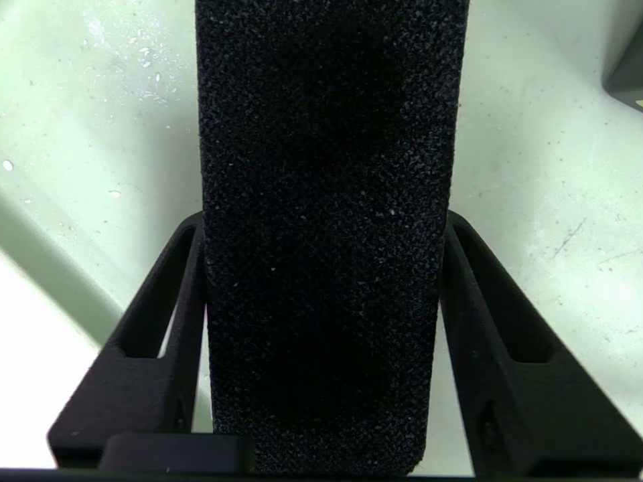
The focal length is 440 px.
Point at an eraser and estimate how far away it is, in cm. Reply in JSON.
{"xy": [323, 201], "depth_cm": 9.1}
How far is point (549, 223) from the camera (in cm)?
11.9
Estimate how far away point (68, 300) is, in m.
0.135
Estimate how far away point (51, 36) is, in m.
0.119
